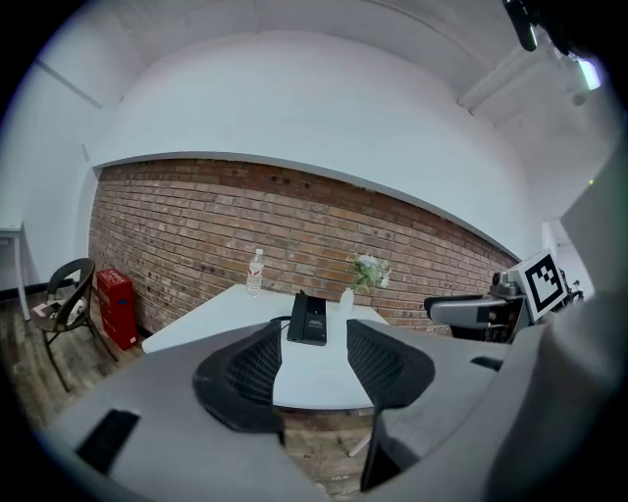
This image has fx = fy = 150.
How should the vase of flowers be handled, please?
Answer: Gently, keeping it upright.
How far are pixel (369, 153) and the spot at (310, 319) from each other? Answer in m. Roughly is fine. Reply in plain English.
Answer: Looks like 0.83 metres.
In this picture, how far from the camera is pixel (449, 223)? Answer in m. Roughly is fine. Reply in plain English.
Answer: It's roughly 0.89 metres from the lens.
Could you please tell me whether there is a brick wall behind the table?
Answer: Yes, there is a brick wall behind the table.
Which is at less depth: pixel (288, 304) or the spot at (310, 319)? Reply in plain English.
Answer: Should be the spot at (310, 319).
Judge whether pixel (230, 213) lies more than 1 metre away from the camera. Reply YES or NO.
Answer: NO.
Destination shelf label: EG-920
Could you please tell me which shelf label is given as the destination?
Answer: The destination shelf label is EG-920.
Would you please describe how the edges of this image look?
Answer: The image has a wide fisheye look, with curved lines and dark corners.
